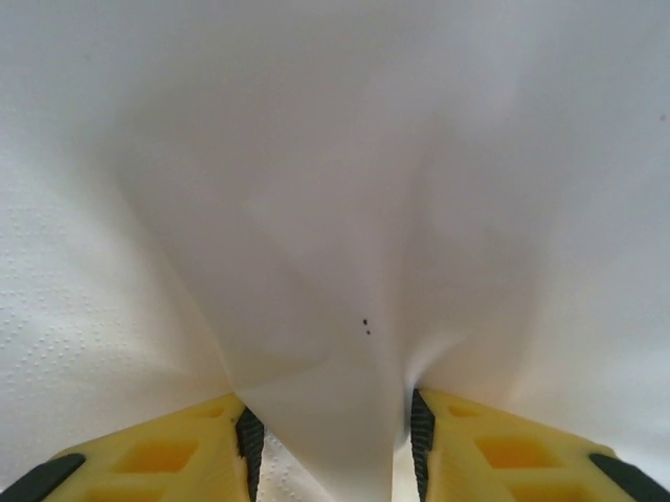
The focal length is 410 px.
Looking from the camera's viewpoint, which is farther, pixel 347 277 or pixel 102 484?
pixel 347 277

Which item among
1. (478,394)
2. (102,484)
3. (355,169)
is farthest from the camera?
(478,394)

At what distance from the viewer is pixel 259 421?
0.294ft

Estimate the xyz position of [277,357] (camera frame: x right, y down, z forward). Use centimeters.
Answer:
(-1.2, 2.2, 8.9)

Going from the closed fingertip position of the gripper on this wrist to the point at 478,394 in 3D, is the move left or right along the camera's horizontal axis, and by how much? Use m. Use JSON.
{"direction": "right", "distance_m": 0.034}

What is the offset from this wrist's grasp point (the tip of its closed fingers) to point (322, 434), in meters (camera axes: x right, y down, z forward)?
(-0.003, 0.006, 0.002)

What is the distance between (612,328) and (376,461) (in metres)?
0.063

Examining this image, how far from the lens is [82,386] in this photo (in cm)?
9.7

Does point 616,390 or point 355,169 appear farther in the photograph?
point 616,390

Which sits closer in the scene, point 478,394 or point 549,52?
point 549,52

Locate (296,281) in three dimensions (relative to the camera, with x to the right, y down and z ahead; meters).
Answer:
(-0.008, 0.005, 0.085)

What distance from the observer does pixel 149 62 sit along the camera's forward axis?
7.4cm

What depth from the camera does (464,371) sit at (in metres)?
0.095

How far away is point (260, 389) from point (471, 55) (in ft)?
0.260

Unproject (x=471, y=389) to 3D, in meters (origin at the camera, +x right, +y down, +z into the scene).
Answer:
(0.033, 0.032, 0.098)

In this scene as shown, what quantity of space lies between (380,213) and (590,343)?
0.201 ft

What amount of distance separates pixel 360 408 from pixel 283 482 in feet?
0.092

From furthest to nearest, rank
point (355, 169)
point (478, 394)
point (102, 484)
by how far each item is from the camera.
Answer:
point (478, 394)
point (355, 169)
point (102, 484)

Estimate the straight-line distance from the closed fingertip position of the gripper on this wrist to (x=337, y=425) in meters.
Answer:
0.004

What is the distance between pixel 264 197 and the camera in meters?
0.081

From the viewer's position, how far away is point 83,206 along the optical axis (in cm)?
8.4

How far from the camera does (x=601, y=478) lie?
0.057m

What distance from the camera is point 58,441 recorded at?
0.316ft

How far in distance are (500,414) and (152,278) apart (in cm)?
7.6

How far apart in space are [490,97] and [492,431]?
0.060 metres

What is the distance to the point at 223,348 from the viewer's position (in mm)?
90
